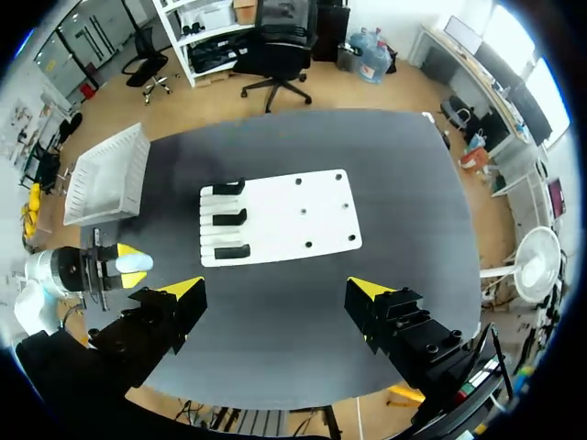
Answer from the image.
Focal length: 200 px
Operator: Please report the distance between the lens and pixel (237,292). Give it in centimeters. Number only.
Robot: 32
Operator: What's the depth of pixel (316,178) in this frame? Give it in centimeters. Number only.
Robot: 37
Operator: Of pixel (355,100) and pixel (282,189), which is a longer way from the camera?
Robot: pixel (355,100)
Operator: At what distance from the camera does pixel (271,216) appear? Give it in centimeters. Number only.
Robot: 35
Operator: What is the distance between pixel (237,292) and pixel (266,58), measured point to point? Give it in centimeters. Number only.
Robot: 144
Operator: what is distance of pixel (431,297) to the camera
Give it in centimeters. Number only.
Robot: 30
